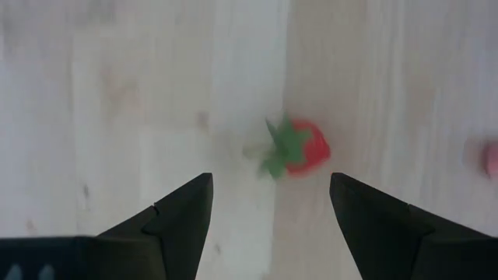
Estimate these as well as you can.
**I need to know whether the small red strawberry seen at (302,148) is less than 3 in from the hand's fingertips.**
Yes.

